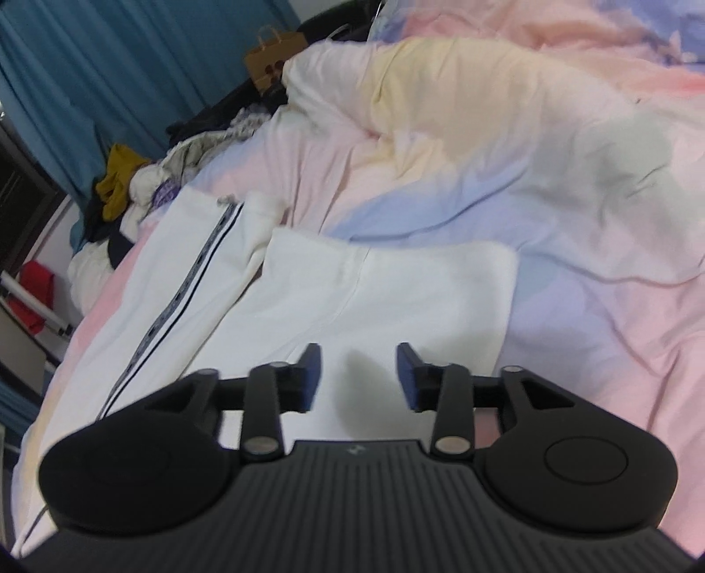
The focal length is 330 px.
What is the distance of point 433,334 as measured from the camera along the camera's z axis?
8.10 inches

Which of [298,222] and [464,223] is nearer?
[464,223]

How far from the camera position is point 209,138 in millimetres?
975

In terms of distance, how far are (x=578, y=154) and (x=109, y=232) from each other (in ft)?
4.19

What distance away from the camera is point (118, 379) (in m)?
0.31

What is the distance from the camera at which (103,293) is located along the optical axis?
0.43 m

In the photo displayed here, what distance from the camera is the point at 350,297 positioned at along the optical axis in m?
0.26

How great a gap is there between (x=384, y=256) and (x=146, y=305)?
32.1 centimetres

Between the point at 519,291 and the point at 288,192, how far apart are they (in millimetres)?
275

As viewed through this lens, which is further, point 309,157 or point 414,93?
point 309,157

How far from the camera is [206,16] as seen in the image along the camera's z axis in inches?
43.93

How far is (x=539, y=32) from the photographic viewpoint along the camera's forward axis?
30.8 cm

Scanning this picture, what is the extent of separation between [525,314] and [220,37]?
1.79 metres

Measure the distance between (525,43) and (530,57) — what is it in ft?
0.64

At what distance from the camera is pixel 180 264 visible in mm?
378

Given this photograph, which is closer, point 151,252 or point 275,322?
point 275,322

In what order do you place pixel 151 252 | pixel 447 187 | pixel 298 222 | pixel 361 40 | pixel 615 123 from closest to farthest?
pixel 615 123 < pixel 447 187 < pixel 298 222 < pixel 151 252 < pixel 361 40

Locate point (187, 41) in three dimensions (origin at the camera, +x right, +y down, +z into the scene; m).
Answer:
(-0.832, -1.129, 1.120)

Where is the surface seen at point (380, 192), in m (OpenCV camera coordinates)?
(0.022, -0.085, 0.331)

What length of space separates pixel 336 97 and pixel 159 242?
34.4cm

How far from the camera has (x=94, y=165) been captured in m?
1.00

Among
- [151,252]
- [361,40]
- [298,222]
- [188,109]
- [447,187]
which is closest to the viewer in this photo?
[447,187]

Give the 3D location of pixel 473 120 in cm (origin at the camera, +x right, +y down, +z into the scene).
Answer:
(10.9, -14.7, 27.4)
